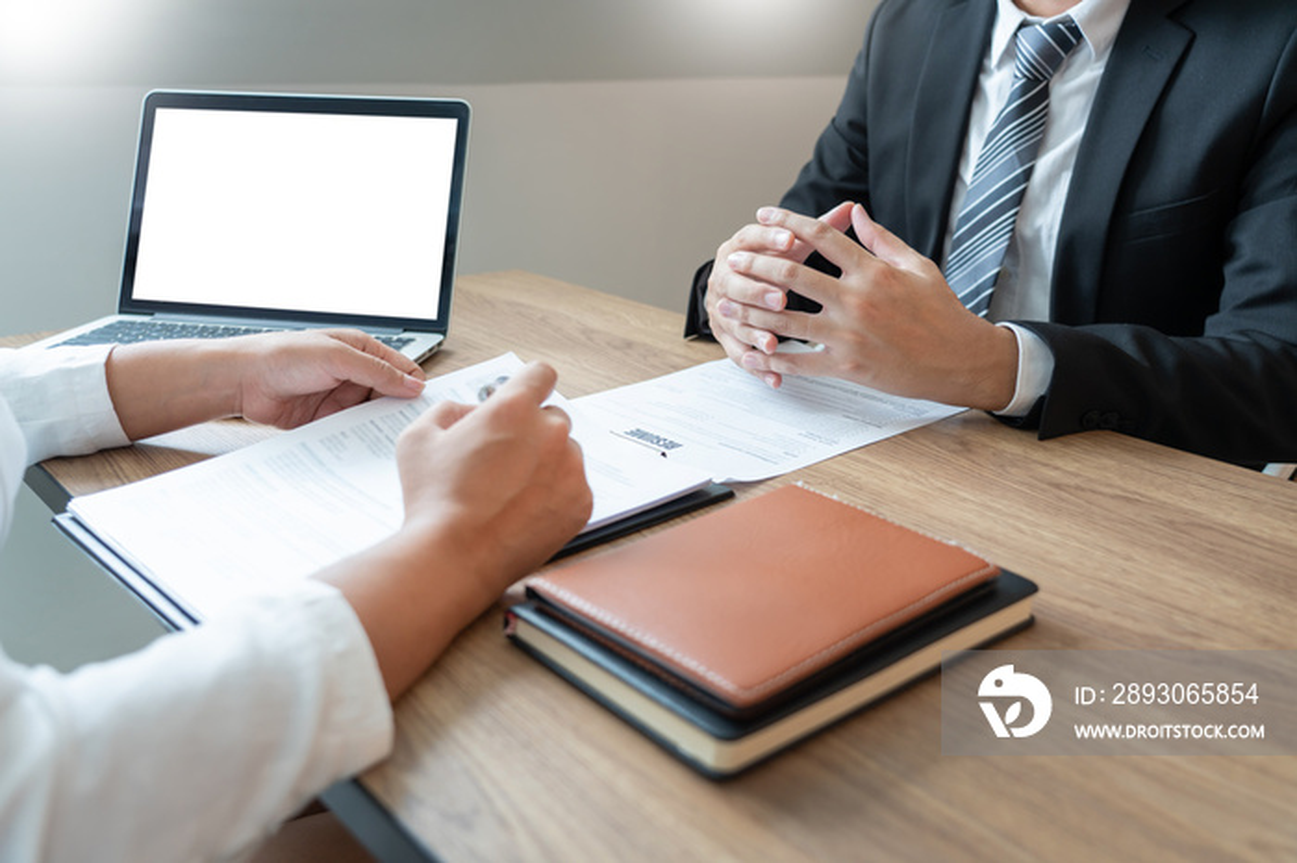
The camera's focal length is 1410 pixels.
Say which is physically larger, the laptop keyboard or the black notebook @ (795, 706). The laptop keyboard
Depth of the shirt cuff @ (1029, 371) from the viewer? ~34.4 inches
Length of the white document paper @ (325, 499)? ~12.6 inches
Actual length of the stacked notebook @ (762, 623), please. ~8.8 inches
